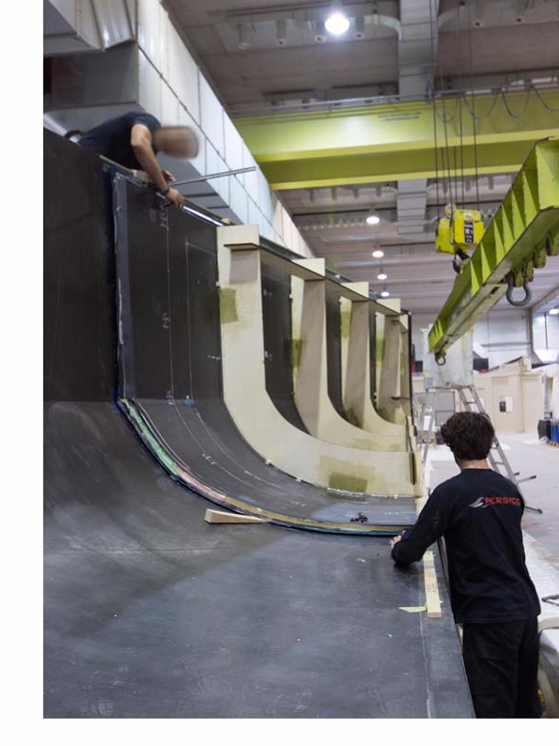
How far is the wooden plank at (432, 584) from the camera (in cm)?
193.8
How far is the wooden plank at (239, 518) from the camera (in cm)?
252.5
